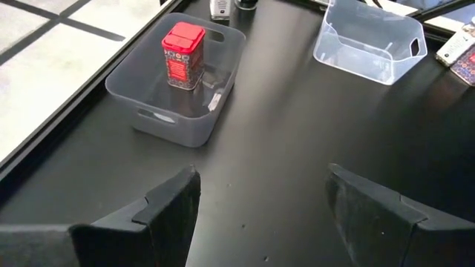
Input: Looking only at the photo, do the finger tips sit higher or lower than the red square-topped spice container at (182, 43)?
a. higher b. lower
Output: b.
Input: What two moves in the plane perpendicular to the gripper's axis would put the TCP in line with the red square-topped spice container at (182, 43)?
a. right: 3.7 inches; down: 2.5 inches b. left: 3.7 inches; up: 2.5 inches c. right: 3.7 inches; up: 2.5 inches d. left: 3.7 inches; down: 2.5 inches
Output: b.
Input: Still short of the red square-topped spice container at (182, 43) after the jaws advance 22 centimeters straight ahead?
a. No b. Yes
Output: b.
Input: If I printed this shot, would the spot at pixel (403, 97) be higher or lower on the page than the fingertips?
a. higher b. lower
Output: a.
